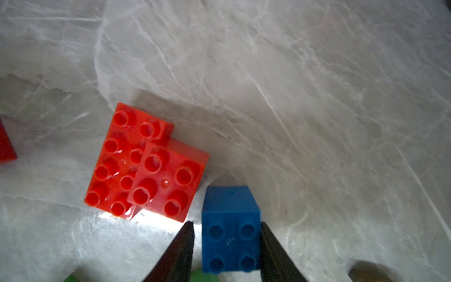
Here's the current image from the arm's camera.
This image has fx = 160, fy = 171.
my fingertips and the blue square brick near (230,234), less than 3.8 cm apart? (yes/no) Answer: yes
